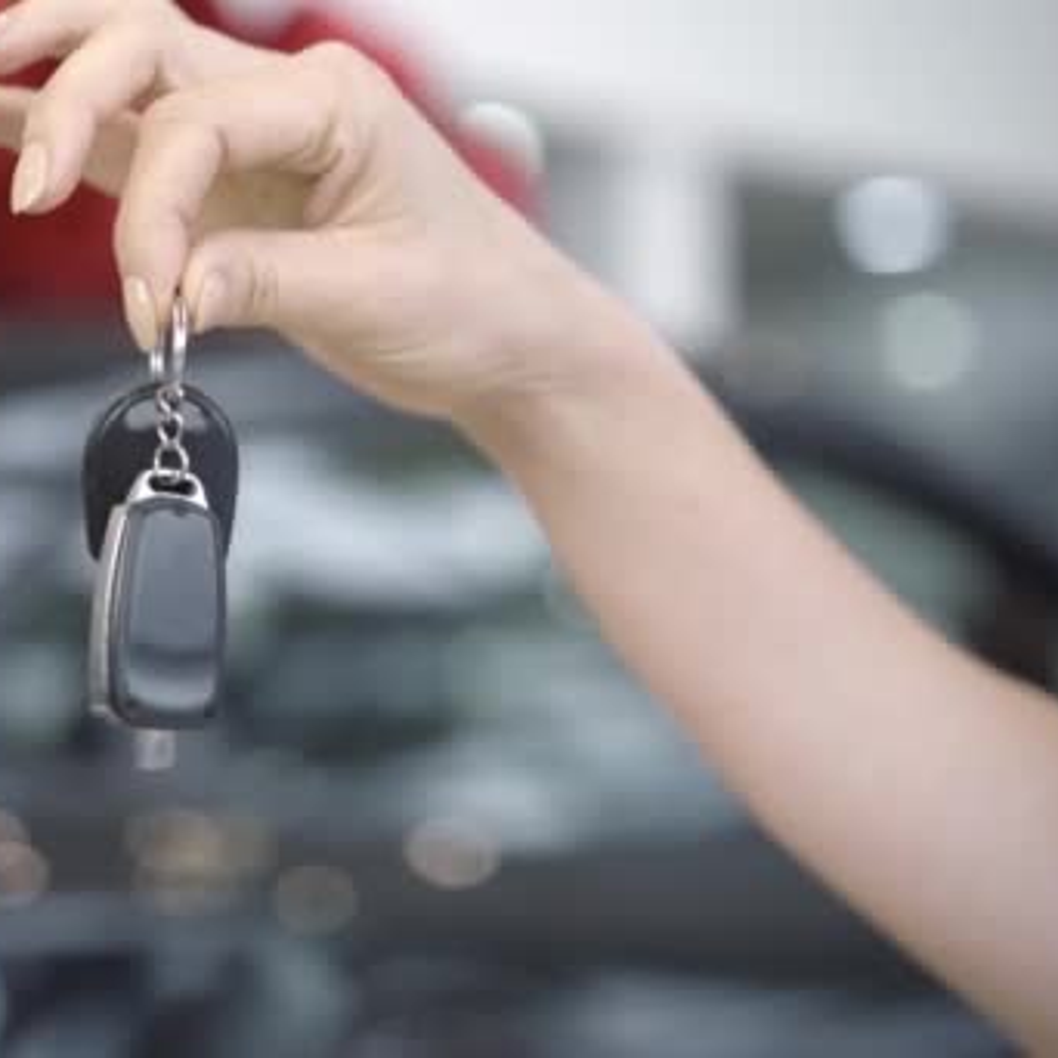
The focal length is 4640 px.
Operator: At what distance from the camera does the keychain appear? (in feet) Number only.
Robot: 3.9
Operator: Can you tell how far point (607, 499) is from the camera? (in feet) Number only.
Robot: 4.6
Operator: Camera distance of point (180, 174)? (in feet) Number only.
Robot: 3.9
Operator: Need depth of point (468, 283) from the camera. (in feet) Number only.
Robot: 4.3
